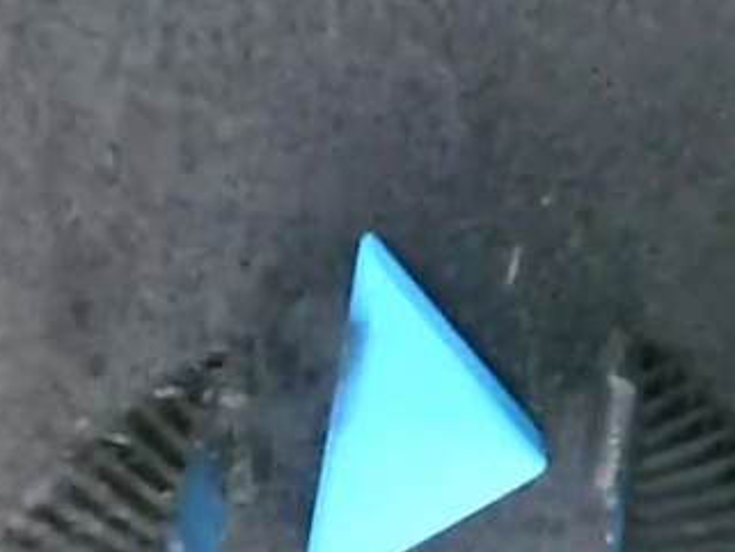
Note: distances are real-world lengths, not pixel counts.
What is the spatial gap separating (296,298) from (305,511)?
30 millimetres

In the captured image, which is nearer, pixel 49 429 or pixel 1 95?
pixel 1 95

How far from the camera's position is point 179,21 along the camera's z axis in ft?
0.34

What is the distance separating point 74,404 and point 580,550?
0.218 ft

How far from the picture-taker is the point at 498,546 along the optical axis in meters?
0.14

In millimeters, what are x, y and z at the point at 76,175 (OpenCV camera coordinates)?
(-32, -11, 112)

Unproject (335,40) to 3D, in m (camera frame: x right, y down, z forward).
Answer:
(-0.003, -0.024, 0.105)

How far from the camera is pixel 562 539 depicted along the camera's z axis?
0.444ft

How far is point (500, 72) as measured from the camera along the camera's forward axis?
0.11 metres

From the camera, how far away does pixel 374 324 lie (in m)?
0.12

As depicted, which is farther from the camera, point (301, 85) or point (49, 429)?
point (49, 429)

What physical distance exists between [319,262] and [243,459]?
0.083 feet

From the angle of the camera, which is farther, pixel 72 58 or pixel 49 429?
pixel 49 429

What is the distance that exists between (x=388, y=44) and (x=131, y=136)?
29 millimetres

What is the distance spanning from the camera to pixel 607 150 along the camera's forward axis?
0.363 feet

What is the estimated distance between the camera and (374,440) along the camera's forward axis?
118mm

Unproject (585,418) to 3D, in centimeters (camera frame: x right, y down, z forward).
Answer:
(2.6, 1.7, 12.5)

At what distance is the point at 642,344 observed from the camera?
121 millimetres

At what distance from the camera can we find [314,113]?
4.26 inches

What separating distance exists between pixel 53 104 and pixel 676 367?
0.244ft

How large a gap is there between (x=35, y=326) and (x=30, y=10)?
37 millimetres
